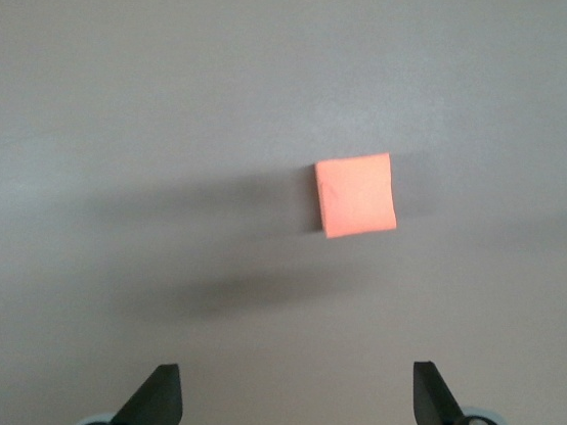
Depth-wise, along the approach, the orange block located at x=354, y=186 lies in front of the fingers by 17.6 centimetres.
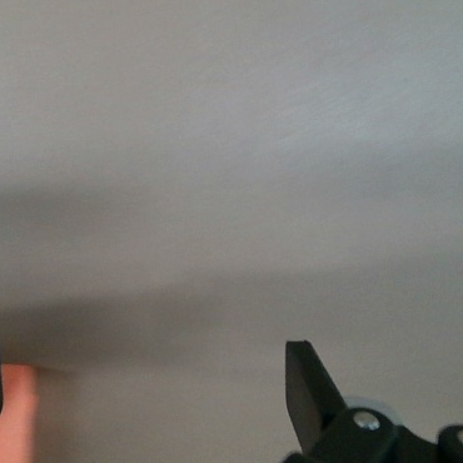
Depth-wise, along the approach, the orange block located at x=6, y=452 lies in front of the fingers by 7.6 centimetres.
